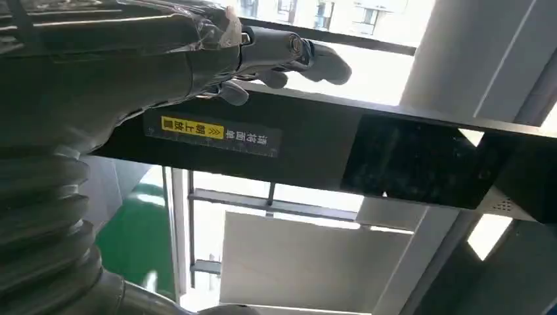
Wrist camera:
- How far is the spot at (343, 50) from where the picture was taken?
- Approx. 2.444 metres
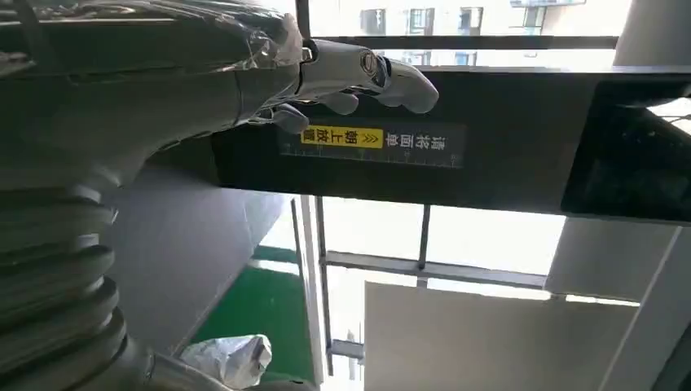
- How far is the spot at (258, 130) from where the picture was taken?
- Approx. 0.435 metres
